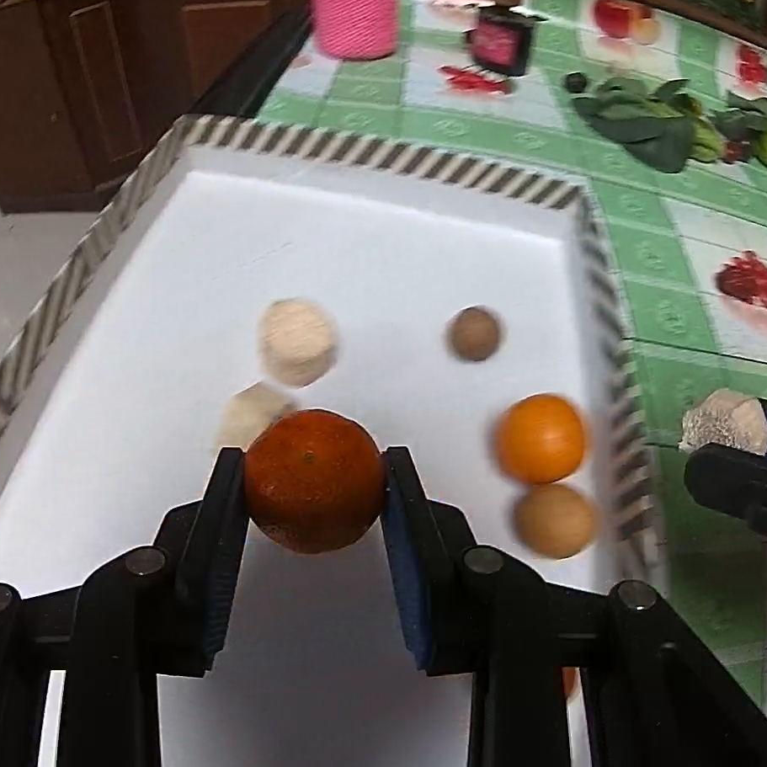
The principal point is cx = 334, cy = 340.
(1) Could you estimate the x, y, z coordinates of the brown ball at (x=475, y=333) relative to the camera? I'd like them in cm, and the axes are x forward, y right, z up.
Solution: [19.8, 6.4, -0.2]
